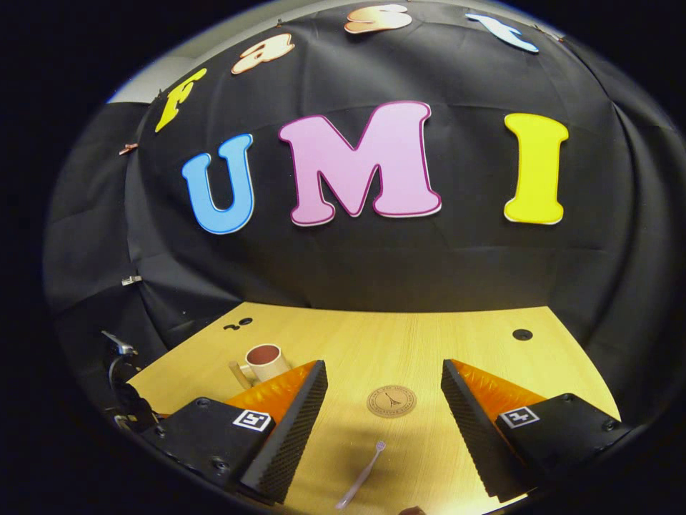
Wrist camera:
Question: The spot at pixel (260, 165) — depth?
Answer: 54.2 centimeters or so.

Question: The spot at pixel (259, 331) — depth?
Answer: 65.1 centimeters or so.

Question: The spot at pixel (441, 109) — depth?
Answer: 36.9 centimeters or so.

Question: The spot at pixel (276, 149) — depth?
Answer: 51.4 centimeters or so.

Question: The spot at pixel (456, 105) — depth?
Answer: 35.2 centimeters or so.

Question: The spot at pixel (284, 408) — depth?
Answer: 8.7 centimeters or so.

